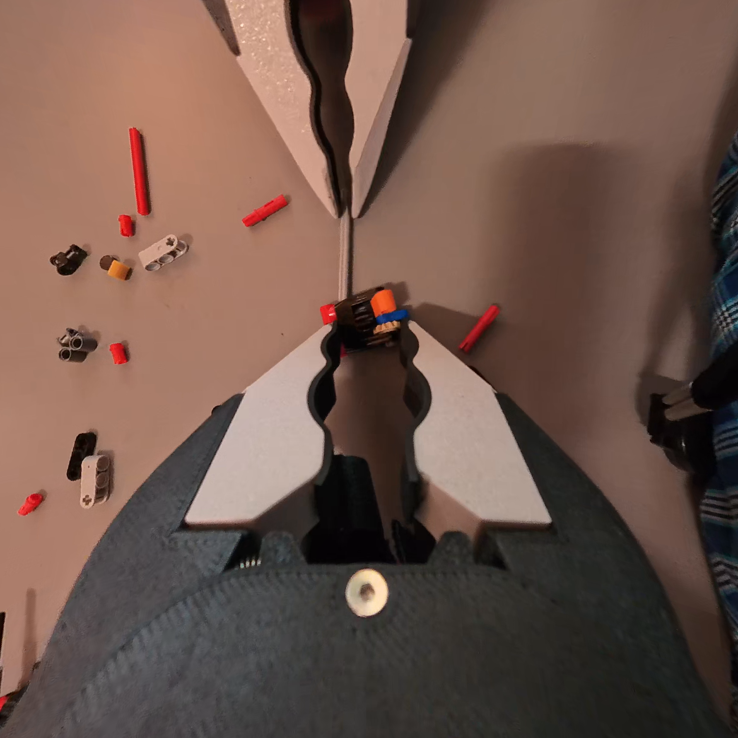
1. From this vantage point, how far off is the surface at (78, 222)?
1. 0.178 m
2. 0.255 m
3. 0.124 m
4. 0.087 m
1
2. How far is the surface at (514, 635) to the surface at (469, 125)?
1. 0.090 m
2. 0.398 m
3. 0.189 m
3
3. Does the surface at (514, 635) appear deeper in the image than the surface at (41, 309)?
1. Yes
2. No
2
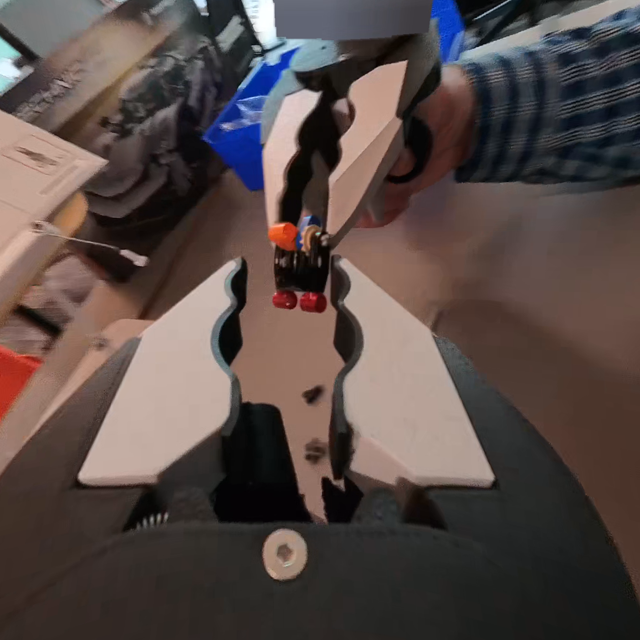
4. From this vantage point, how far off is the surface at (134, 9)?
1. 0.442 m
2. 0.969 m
1
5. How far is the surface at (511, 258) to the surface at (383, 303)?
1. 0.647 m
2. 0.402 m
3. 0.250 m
3
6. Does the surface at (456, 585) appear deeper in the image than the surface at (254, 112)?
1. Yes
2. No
2
